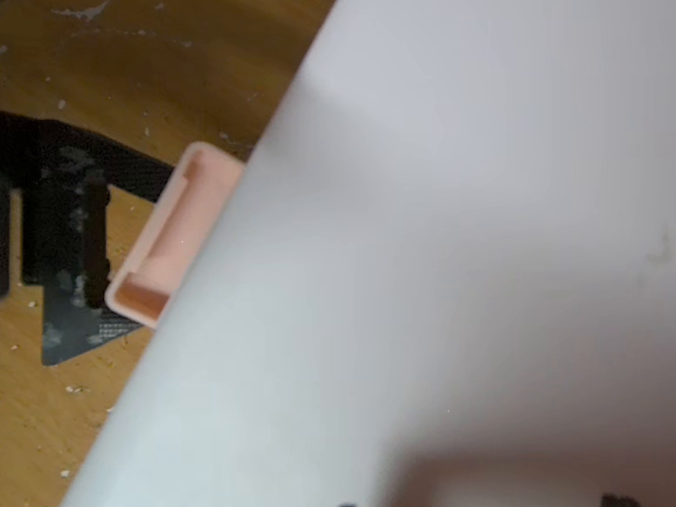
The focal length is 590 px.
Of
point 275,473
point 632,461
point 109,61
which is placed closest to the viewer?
point 632,461

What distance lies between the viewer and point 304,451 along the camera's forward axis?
0.395 ft

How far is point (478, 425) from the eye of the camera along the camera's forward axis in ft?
0.362

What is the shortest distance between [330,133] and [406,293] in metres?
0.034

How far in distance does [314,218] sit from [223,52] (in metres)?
0.208

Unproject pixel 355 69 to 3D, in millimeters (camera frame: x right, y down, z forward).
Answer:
(4, -35, 119)

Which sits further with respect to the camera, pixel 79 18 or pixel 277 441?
pixel 79 18

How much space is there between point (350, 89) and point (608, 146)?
53 mm

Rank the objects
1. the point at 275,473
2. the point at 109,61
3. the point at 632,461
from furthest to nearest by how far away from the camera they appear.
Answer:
the point at 109,61
the point at 275,473
the point at 632,461

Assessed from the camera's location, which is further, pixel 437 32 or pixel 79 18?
pixel 79 18

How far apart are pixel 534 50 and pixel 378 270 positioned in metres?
0.051

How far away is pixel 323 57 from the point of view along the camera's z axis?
122 mm

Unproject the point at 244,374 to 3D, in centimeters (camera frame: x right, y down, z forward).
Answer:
(-1.7, 2.2, 12.4)

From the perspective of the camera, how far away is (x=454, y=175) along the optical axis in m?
0.112

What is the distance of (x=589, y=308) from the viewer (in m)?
0.104

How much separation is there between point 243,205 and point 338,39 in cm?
3.7

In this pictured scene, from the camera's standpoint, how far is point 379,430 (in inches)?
4.57

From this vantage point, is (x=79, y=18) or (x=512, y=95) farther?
(x=79, y=18)

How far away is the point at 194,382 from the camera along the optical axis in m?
0.127

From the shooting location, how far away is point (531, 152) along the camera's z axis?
0.108 m

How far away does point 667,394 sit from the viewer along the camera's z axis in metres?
0.099

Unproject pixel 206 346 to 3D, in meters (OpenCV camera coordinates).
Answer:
(-0.024, 0.017, 0.127)

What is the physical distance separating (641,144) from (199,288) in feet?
0.302
